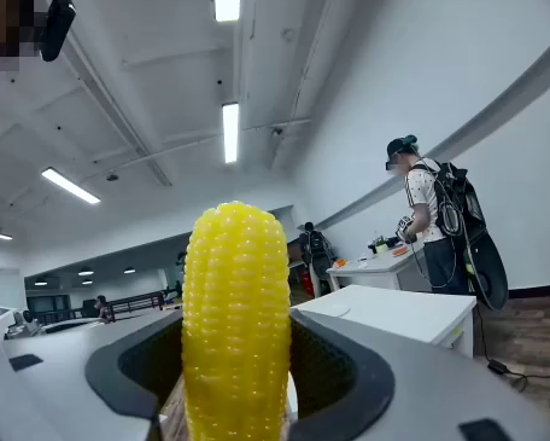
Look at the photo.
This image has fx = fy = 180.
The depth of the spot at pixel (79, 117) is one hundred forty centimetres.
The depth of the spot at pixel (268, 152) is three hundred ninety-seven centimetres.
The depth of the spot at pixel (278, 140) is three hundred thirty-nine centimetres.
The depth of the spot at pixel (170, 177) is three hundred fifty centimetres.
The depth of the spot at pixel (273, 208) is four hundred sixteen centimetres.
